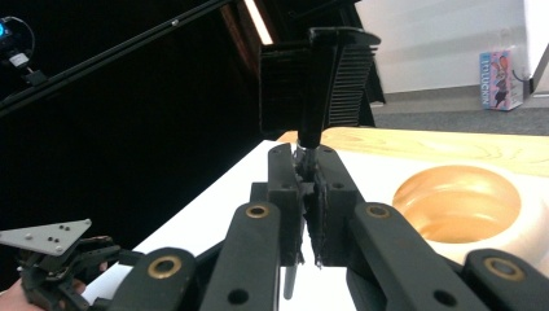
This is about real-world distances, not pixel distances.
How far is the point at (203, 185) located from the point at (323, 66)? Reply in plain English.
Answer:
~1.33 m
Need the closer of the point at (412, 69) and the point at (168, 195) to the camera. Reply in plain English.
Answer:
The point at (168, 195) is the nearer one.
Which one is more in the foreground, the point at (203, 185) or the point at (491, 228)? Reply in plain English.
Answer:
Looks like the point at (491, 228).
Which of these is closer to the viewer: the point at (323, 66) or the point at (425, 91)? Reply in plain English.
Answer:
The closer one is the point at (323, 66).
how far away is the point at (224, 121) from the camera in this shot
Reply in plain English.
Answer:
It's 1.39 m away.
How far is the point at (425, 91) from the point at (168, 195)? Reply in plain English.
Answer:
Looks like 1.52 m.
